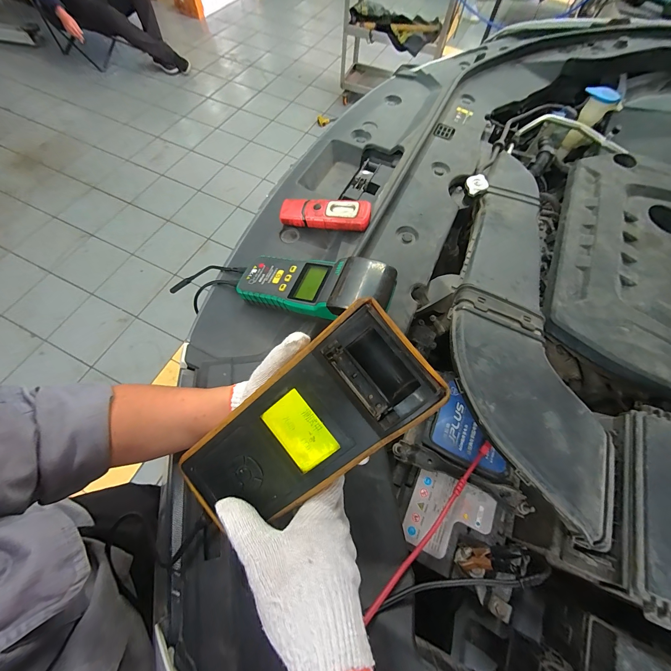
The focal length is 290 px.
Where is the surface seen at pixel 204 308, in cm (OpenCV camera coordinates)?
(-21.6, -4.4, 47.3)

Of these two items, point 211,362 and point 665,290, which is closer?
point 211,362

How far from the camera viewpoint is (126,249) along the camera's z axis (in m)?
1.770

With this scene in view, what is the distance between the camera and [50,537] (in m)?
0.228

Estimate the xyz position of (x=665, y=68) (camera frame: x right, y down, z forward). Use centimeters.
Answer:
(94.8, -76.7, 83.0)

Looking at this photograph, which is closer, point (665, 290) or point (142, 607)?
point (142, 607)

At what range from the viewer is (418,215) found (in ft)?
1.806

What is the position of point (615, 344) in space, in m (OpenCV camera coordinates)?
(0.457, 0.015, 0.470)

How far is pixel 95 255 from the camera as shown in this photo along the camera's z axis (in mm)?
1743

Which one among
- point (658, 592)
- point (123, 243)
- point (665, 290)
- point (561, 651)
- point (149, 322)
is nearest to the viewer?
point (658, 592)

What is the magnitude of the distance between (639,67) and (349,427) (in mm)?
1295

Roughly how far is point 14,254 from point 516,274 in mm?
2668

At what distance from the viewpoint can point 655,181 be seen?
654 millimetres

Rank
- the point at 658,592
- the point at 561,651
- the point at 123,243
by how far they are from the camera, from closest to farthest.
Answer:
the point at 658,592
the point at 561,651
the point at 123,243

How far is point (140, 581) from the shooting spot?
0.396 metres

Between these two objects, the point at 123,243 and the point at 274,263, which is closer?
the point at 274,263

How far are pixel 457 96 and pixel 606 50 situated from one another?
426mm

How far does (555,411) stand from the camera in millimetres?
362

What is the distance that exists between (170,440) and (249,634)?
0.655 ft

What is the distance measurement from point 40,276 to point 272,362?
224.3cm

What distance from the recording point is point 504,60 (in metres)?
0.793

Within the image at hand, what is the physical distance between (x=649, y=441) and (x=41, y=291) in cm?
247.0

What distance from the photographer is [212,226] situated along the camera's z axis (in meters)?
1.883
